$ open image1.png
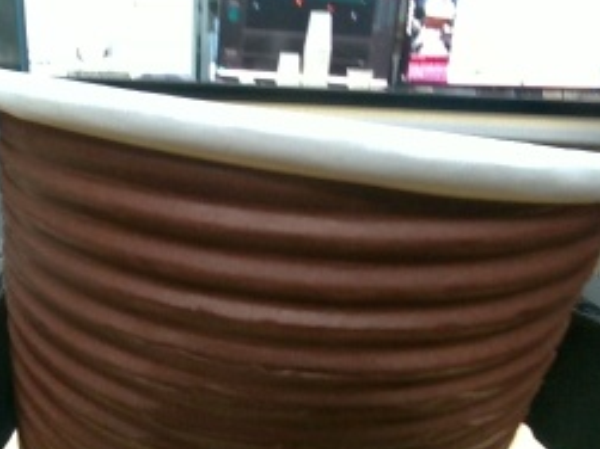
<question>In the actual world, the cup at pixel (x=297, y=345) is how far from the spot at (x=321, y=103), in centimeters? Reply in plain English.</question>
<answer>About 105.8 centimetres.</answer>
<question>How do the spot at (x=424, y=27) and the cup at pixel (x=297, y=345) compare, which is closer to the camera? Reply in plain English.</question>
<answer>The cup at pixel (x=297, y=345), it seems.</answer>
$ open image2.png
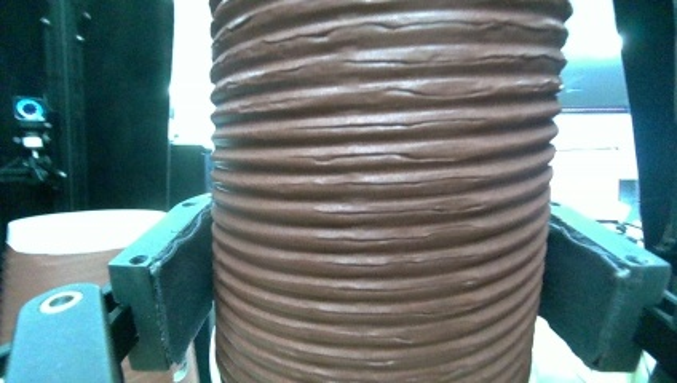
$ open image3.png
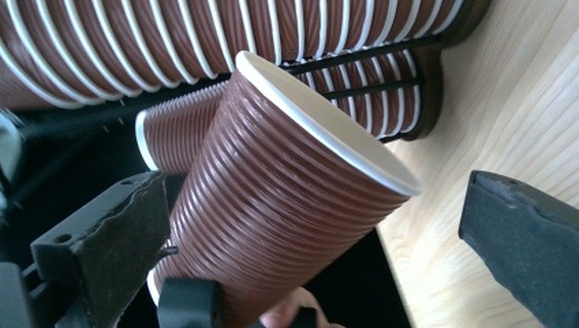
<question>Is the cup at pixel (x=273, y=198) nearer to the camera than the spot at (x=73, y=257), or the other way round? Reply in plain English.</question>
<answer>Pretty sure it's the spot at (x=73, y=257).</answer>
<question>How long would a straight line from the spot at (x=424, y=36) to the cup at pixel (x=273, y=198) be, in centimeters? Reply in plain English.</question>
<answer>Approximately 17.1 centimetres.</answer>
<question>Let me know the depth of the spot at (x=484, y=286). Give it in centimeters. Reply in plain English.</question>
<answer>23.3 centimetres.</answer>
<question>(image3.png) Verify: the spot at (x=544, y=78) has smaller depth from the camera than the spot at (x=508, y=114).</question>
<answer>yes</answer>
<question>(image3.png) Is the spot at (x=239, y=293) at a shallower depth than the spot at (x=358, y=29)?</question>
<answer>yes</answer>
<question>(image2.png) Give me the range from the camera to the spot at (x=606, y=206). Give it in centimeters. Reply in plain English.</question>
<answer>Approximately 168.4 centimetres.</answer>
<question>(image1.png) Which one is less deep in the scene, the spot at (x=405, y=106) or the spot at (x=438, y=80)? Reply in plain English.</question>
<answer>Looks like the spot at (x=405, y=106).</answer>
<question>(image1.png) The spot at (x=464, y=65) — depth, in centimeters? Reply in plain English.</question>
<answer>Somewhere near 181.0 centimetres.</answer>
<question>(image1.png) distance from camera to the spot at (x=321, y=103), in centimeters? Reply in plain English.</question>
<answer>The depth is 107.6 centimetres.</answer>
